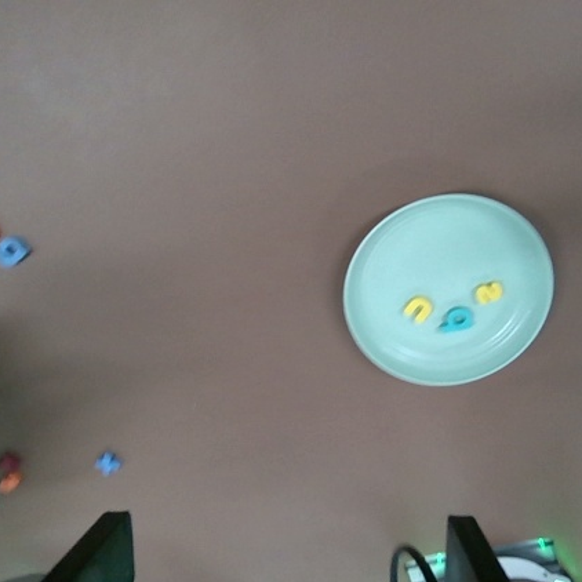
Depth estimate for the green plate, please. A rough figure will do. 522 mm
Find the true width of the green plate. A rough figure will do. 200 mm
